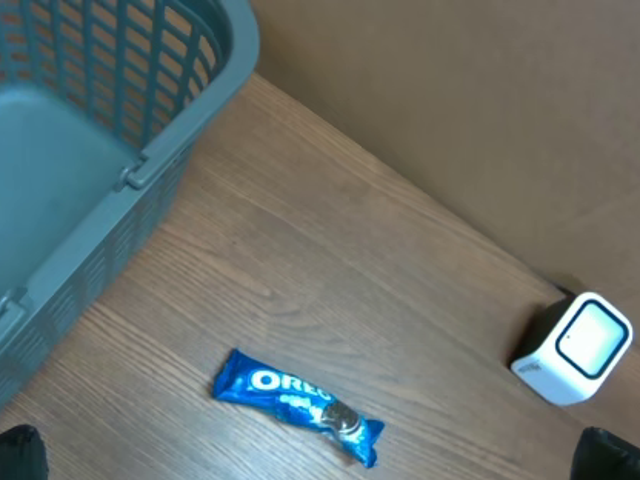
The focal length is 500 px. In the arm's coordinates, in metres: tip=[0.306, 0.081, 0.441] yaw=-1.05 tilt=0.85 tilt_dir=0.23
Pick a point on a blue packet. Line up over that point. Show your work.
Blue packet: pixel (254, 385)
Spot straight below the gripper: (157, 456)
Gap right in the picture ≈ 0.088 m
Gap up in the picture ≈ 0.072 m
Picture right, in the arm's axes = (cos(yaw), sin(yaw)) = (cos(-1.05), sin(-1.05)) = (0.498, -0.867)
Picture up, in the arm's axes = (-sin(yaw), cos(yaw)) = (0.867, 0.498)
Move = gap right · picture right + gap up · picture up = 0.088 · (0.498, -0.867) + 0.072 · (0.867, 0.498) = (0.106, -0.040) m
Goal = tip + move = (0.306, 0.081) + (0.106, -0.040) = (0.412, 0.041) m
Length of the move = √(0.106² + (-0.040)²) = 0.113 m
Lined up to begin with (within 0.02 m)? 0.113 ≥ 0.02, so no
